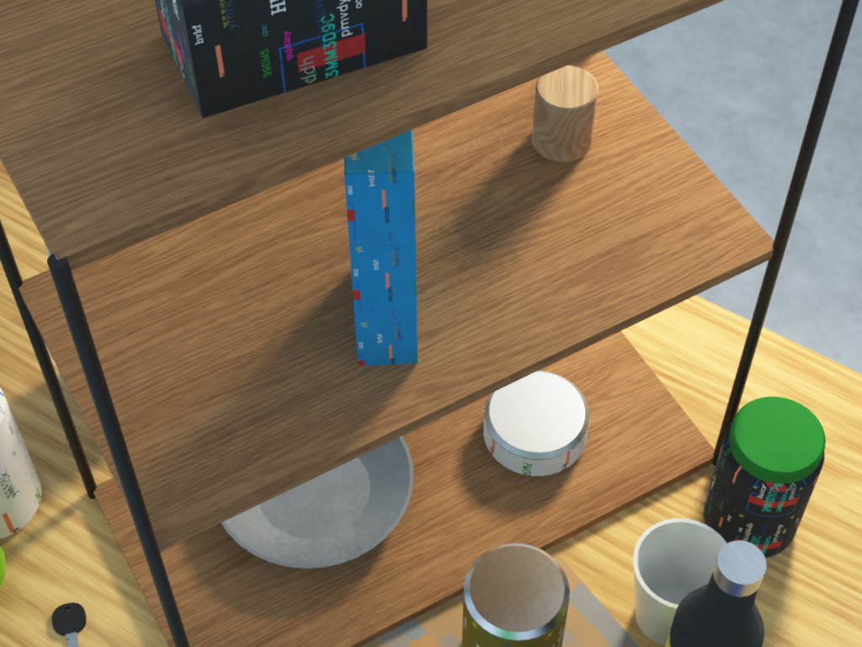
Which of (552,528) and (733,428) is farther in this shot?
(552,528)

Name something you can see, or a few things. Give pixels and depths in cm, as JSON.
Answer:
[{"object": "jar", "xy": [765, 473], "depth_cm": 108.9}, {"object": "cup", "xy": [671, 570], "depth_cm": 115.7}]

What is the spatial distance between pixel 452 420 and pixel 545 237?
27.7cm

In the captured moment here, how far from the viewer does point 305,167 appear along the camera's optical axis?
0.71 metres

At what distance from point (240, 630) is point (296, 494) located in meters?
0.12

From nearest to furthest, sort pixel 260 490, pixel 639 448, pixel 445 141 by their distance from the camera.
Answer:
pixel 260 490 < pixel 445 141 < pixel 639 448

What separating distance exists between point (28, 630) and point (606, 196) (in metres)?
0.55

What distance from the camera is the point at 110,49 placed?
29.35 inches

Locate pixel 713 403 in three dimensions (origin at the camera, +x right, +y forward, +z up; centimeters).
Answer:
(23.8, 127.6, -6.7)

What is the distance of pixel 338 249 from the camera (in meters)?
1.02

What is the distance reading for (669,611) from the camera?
1080 mm

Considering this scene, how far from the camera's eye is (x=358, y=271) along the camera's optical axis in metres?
0.88

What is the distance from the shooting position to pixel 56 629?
3.780 feet

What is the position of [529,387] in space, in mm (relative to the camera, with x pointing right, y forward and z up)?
(80, 1231, -52)

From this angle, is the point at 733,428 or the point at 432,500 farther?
the point at 432,500

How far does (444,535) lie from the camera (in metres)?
1.19

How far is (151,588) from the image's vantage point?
1.17 meters

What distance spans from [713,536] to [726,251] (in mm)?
224
